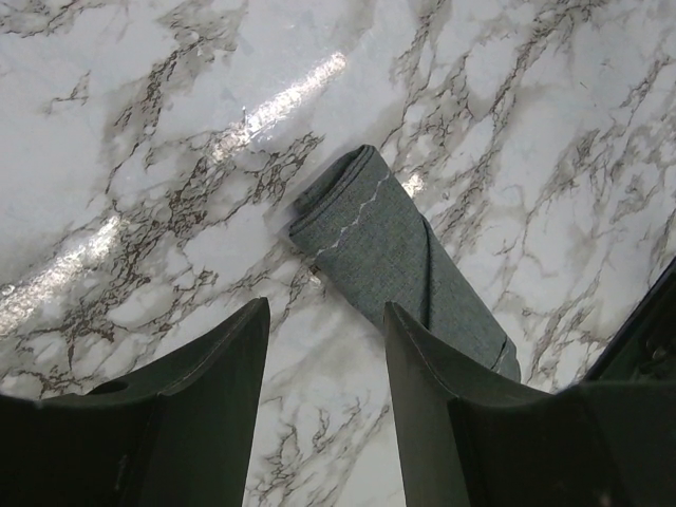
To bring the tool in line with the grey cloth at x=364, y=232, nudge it right.
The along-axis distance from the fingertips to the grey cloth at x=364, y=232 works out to 11.9 centimetres.
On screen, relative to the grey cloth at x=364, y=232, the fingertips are lower.
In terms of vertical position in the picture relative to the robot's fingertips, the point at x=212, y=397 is further down.
